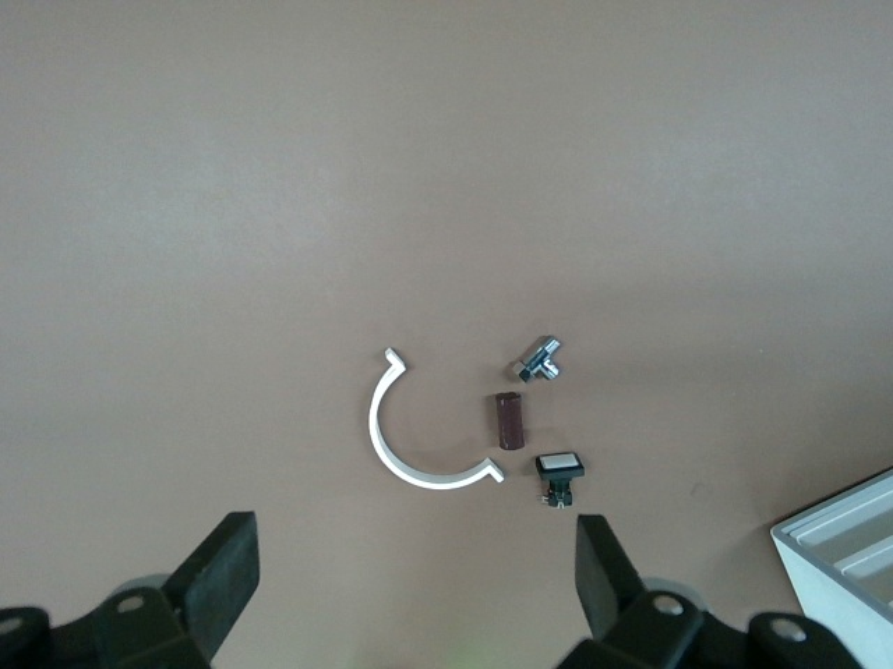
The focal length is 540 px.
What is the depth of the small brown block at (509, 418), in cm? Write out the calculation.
Physical size ≈ 6.4 cm
Opposite edges: (507, 393), (512, 449)
Size in the image = √((512 − 507)² + (449 − 393)²) = 56 px
Distance from the camera = focal length × physical size ÷ size in the image = 540 × 6.4 ÷ 56 = 61.7 cm
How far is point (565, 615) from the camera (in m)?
0.683
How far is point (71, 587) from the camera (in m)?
0.643
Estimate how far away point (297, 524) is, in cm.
64.3
